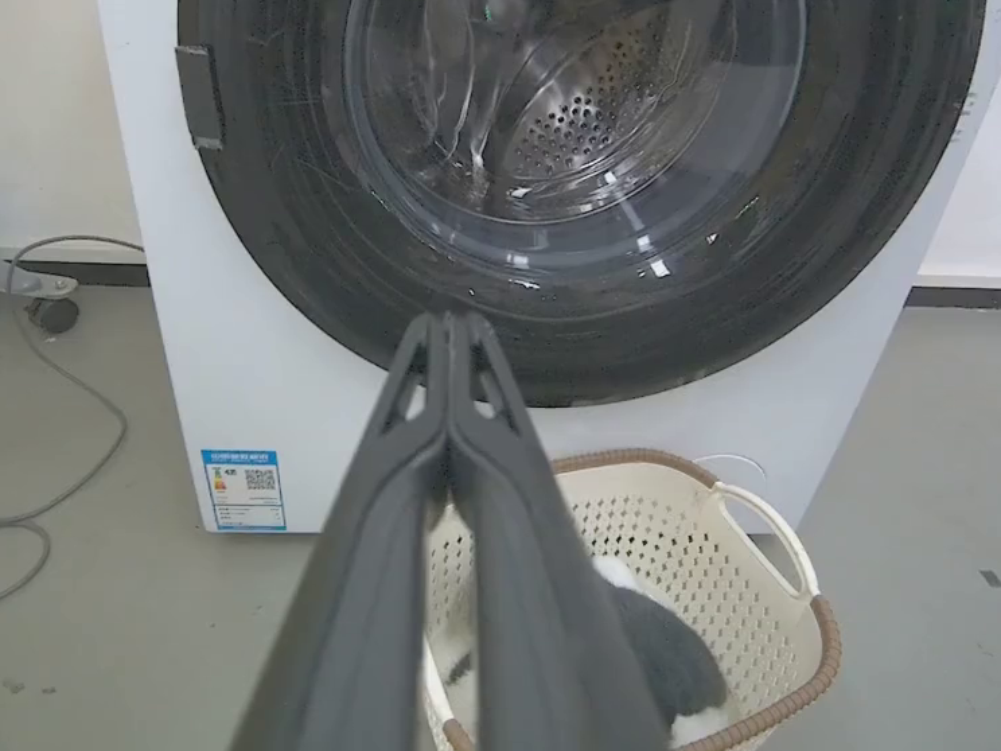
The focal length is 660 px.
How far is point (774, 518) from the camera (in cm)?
52.4
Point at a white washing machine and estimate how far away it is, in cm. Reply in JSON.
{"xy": [544, 77], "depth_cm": 48.4}
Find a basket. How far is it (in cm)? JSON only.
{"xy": [646, 497], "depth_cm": 61.7}
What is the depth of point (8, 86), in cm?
95.1
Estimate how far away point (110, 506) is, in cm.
72.3
